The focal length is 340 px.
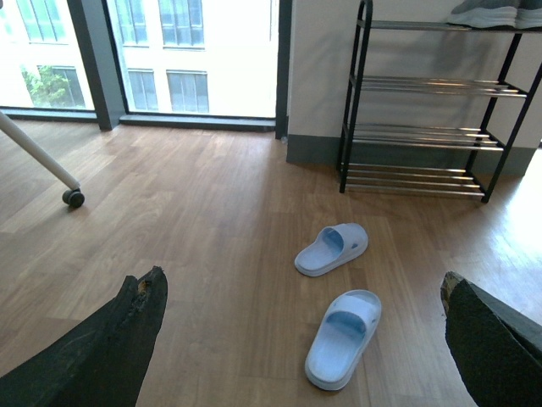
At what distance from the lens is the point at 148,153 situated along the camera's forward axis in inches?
55.92

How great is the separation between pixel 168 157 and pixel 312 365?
41.90 inches

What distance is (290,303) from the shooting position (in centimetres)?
74.8

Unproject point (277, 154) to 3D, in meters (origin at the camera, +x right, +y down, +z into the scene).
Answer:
(0.029, -0.222, 1.403)

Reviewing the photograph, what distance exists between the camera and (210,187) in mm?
1172

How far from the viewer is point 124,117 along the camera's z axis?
175.6 cm

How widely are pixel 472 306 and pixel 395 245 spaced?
0.867 m

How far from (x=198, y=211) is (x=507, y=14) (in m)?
0.961

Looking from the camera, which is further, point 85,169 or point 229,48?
point 229,48

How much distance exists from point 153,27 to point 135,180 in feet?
3.097

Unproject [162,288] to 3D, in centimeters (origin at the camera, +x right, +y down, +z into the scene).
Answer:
(-3.0, 2.3, 9.4)

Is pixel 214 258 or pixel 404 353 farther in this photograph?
pixel 214 258

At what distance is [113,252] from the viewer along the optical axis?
88.7cm

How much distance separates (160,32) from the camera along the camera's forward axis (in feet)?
5.589

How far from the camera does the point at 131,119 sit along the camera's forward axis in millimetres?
1727

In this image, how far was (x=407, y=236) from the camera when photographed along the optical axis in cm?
92.9

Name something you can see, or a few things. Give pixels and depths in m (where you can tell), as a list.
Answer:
- caster wheel (74,198): 1.060 m
- grey knit shoe (495,13)

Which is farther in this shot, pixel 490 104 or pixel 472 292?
pixel 490 104
